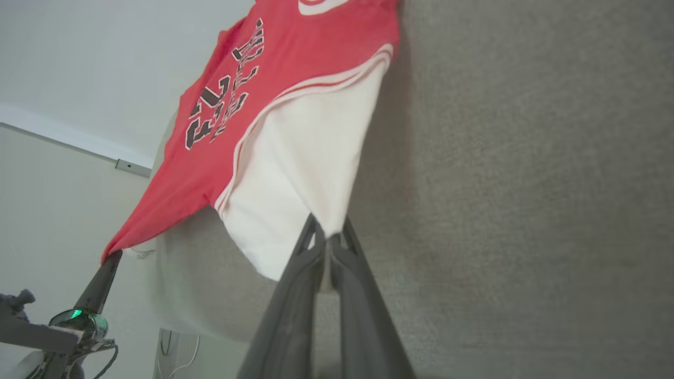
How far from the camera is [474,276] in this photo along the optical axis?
0.328ft

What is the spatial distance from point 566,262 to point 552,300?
0.01 meters

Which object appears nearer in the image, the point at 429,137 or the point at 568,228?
the point at 568,228

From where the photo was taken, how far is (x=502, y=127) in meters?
0.10

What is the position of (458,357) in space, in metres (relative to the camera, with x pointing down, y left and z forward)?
(0.066, -0.048, 0.099)

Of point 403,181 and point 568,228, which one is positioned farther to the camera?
point 403,181

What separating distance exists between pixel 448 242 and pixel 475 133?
47 millimetres

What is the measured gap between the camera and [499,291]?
9.4 centimetres

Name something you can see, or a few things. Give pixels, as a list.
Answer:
- white sleeve [299, 173]

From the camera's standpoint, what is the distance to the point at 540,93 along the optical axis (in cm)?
9.3

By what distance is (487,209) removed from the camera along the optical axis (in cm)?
10.0

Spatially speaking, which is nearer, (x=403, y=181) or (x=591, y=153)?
(x=591, y=153)

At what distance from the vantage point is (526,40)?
0.10 metres

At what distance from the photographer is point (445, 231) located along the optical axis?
0.356ft

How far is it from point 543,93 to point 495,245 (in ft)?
0.19

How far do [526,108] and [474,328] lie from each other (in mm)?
87

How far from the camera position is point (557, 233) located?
0.09 metres

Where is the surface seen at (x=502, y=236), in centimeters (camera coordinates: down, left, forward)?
(1.8, -6.3, 9.6)
